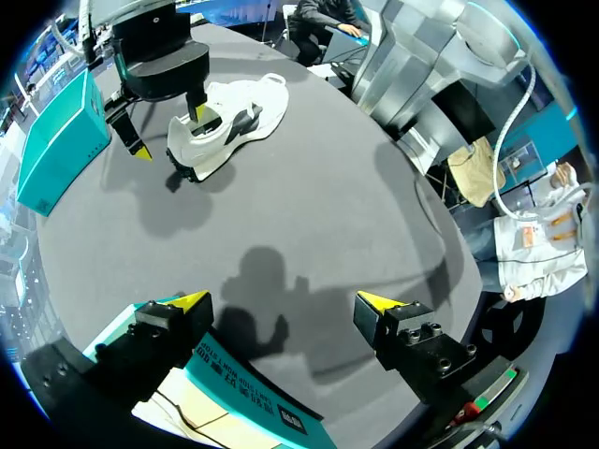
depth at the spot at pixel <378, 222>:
381 mm
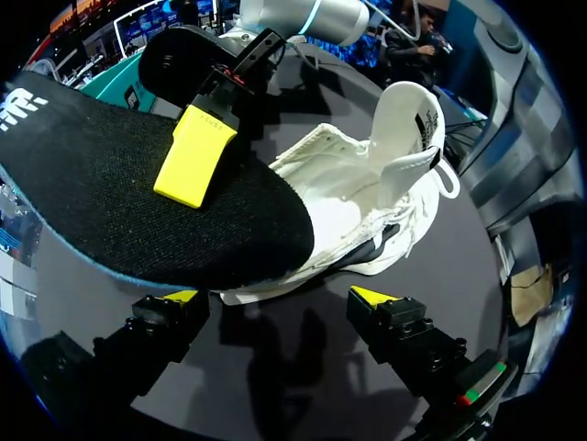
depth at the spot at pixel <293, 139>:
276 mm
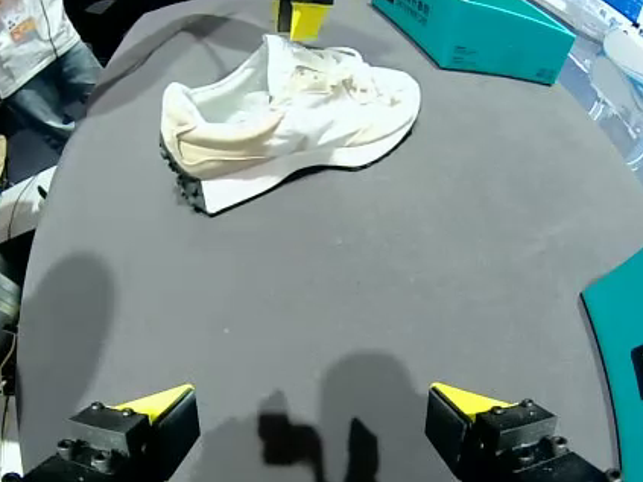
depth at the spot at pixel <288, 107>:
253 mm
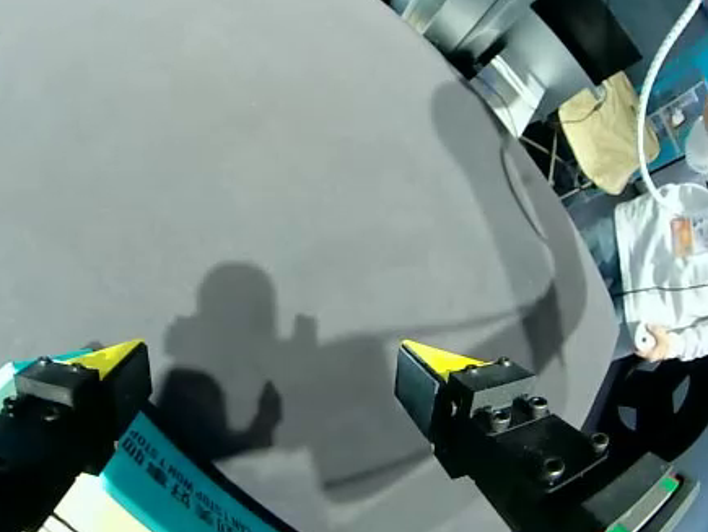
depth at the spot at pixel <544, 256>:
475 mm
